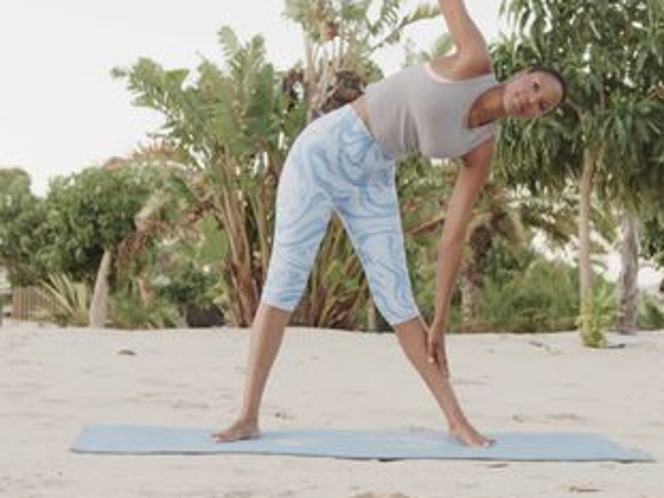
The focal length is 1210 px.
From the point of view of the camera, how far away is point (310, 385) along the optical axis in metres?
7.12

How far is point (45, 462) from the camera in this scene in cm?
396

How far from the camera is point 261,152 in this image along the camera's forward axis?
1232 cm

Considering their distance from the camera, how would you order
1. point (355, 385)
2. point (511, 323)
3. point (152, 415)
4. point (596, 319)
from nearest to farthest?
1. point (152, 415)
2. point (355, 385)
3. point (596, 319)
4. point (511, 323)

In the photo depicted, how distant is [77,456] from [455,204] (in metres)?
1.61

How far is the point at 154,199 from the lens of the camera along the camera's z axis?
530 inches

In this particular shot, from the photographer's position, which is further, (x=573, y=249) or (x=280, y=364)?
(x=573, y=249)

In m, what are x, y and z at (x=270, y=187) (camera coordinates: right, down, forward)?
(-0.63, -0.63, 12.37)

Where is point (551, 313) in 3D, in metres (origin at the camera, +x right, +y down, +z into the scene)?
(2.86, 0.83, 15.68)

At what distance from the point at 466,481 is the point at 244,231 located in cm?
865

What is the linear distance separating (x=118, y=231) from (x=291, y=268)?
59.1ft

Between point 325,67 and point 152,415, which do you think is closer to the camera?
point 152,415

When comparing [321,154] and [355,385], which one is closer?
[321,154]

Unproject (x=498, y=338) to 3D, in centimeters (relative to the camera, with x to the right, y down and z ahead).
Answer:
(165, 89, 1196)

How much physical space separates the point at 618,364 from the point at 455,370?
169 centimetres

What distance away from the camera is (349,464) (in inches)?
161

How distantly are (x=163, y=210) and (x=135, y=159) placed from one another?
0.92 meters

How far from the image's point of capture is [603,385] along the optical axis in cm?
764

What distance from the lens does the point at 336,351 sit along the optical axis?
968 cm

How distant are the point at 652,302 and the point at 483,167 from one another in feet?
68.9

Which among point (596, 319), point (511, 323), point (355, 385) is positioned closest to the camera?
point (355, 385)

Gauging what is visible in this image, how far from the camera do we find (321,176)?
14.8 ft

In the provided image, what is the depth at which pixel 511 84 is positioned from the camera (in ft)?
13.6
